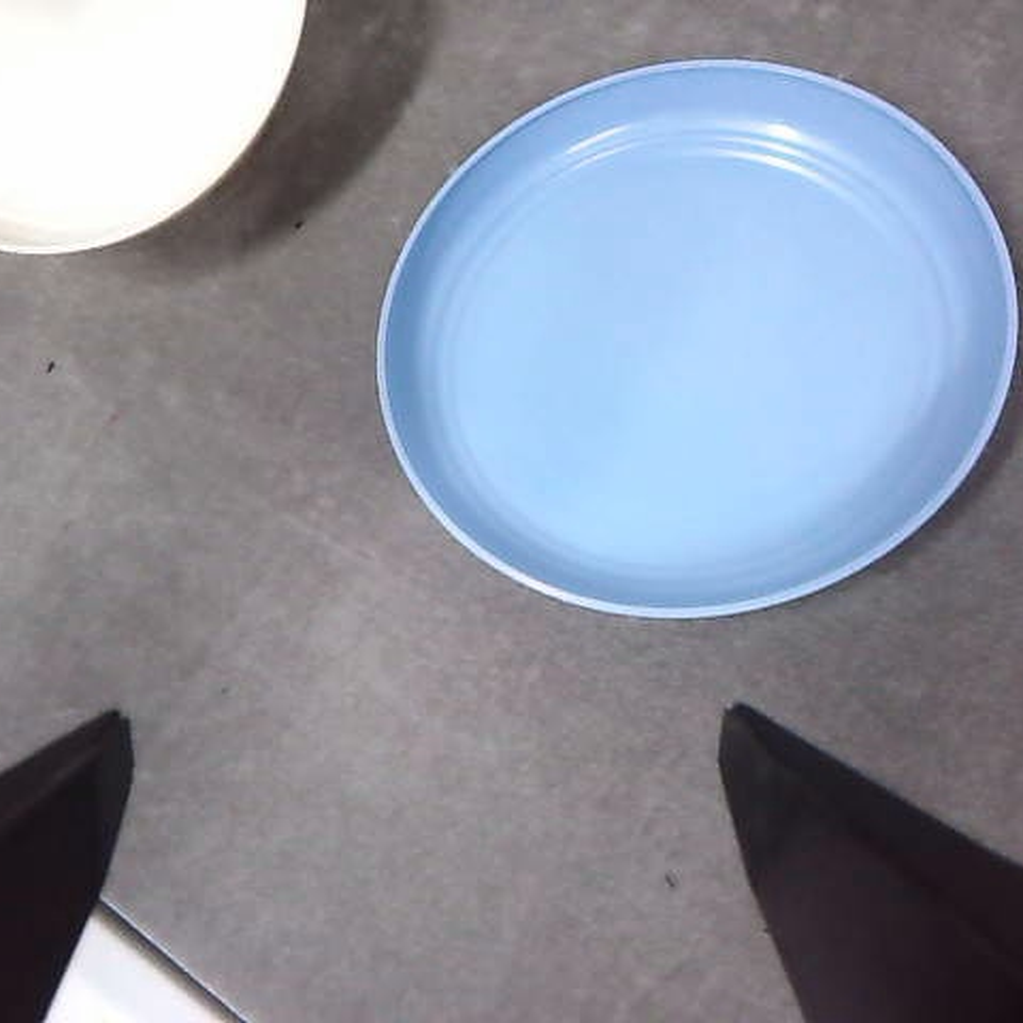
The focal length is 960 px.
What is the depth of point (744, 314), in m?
0.33
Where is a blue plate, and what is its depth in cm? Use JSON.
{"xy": [697, 329], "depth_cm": 33.1}
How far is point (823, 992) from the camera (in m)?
0.10
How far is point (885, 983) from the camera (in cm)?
8.7
